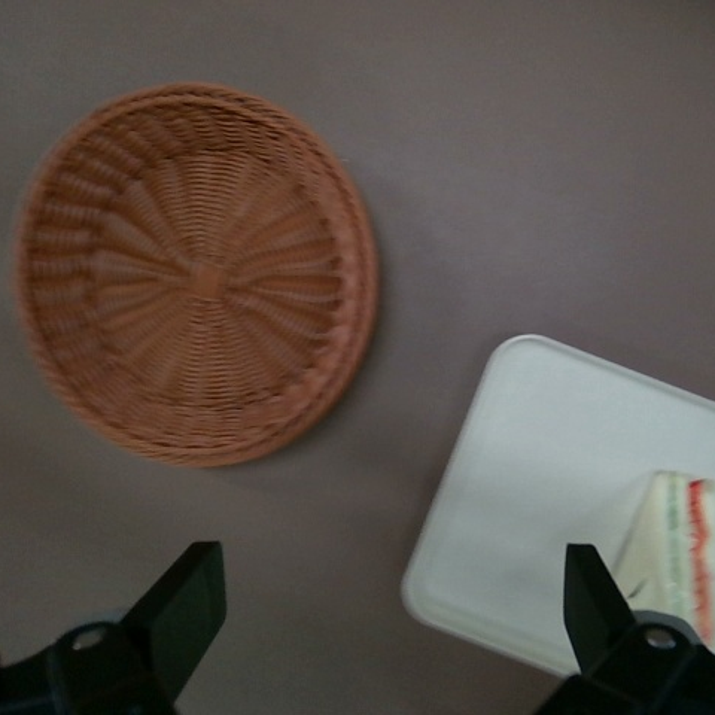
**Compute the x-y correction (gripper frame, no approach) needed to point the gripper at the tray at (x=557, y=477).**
right: 11.3 centimetres and down: 9.7 centimetres

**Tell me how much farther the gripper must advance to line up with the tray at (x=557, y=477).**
31.6 centimetres

